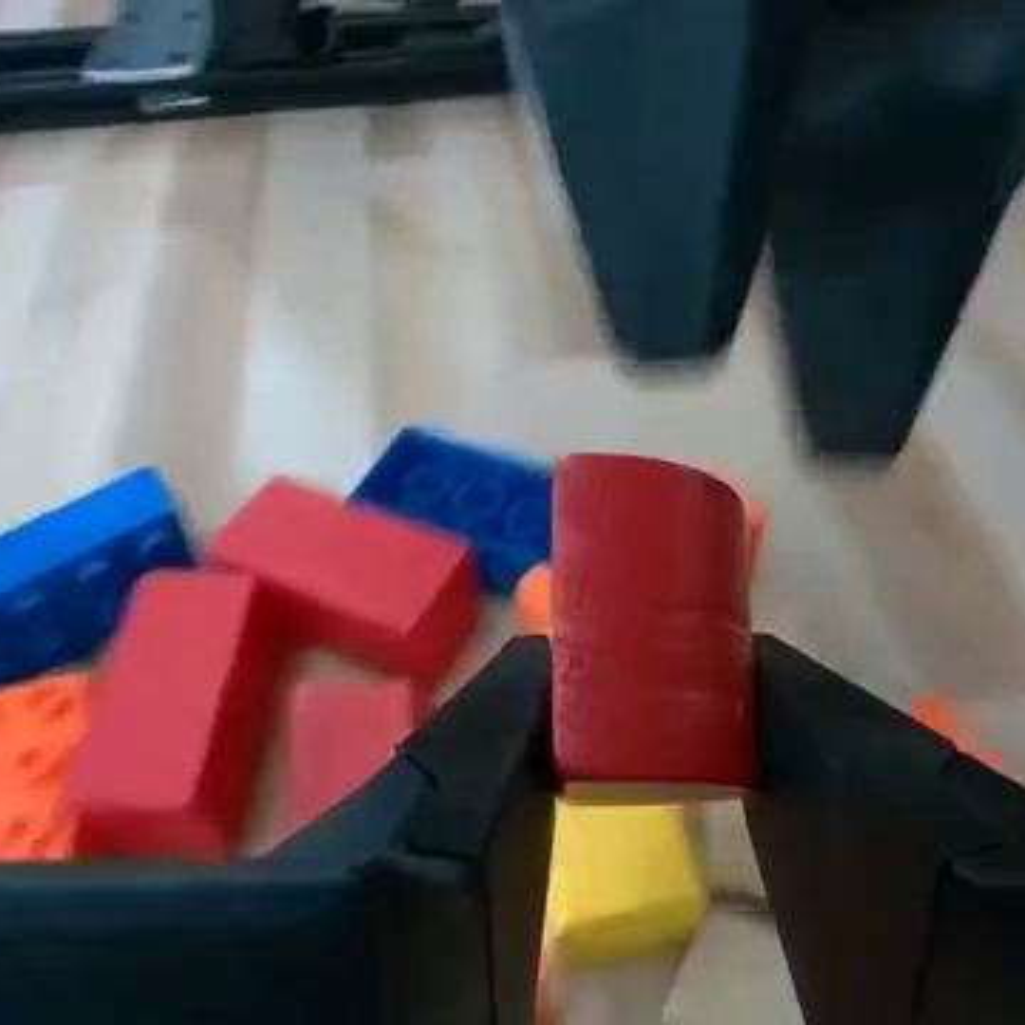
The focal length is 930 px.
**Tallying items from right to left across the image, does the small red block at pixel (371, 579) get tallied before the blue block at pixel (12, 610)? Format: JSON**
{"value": "yes"}

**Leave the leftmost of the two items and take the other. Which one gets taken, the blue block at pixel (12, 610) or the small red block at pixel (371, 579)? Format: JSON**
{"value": "the small red block"}

